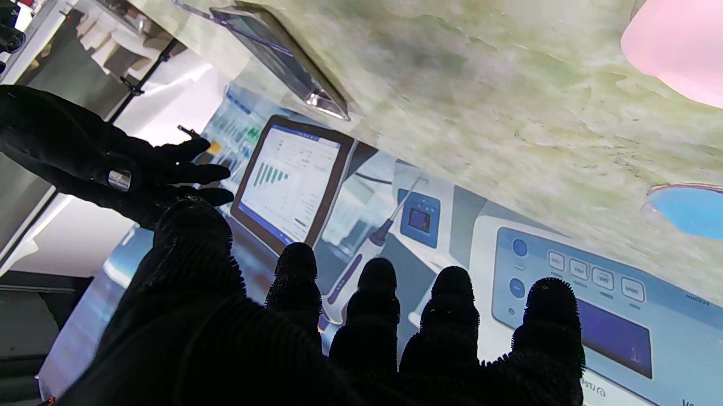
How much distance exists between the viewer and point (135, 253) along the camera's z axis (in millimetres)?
1090

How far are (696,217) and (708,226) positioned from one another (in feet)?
0.037

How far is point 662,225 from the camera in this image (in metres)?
0.250

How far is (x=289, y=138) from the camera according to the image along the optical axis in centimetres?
93.7

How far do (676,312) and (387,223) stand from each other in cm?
47.8

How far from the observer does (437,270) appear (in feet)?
1.946

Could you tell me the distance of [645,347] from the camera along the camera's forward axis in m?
0.435

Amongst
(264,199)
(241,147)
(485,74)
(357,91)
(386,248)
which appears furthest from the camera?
(241,147)

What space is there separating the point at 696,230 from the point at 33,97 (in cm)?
49.9

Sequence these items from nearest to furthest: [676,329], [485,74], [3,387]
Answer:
[485,74] → [676,329] → [3,387]

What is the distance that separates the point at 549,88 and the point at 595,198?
0.142 m

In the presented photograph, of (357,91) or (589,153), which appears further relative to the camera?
(357,91)

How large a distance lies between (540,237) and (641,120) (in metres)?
0.418

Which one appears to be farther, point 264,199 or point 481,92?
point 264,199

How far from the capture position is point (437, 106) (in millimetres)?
289

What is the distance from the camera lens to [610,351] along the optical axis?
0.448 meters

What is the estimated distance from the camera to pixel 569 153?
0.236 metres

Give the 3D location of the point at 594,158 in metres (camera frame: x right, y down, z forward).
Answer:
(0.173, -0.032, 0.224)

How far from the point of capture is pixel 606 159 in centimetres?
21.8

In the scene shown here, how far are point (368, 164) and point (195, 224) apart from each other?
0.695 metres

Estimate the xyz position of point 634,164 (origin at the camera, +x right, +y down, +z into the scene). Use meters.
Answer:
(0.187, -0.025, 0.206)

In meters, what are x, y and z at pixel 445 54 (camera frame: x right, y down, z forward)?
(0.062, -0.104, 0.217)

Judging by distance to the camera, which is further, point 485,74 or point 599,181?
point 599,181
